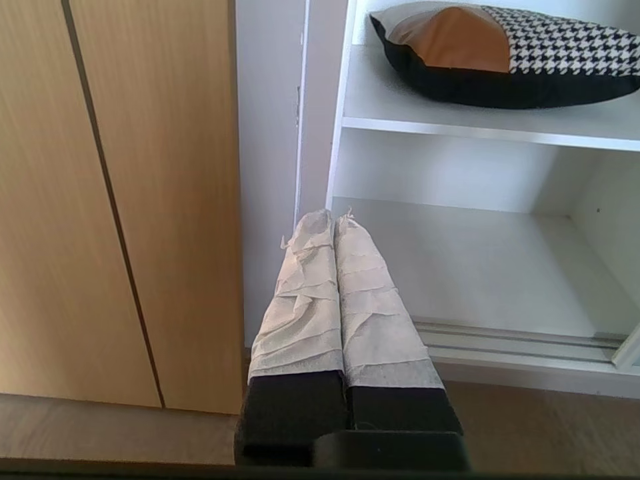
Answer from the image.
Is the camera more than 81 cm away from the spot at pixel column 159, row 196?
no
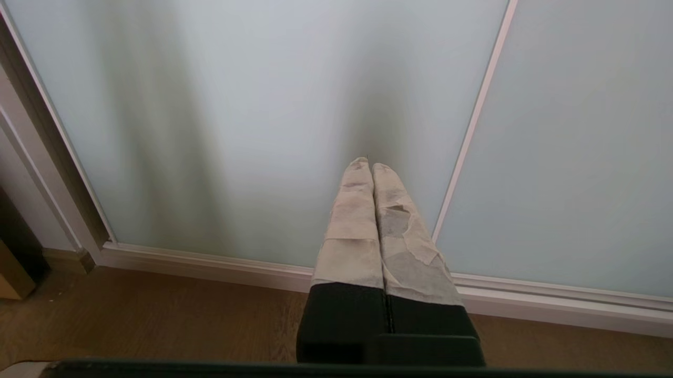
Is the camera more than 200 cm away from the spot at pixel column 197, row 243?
no
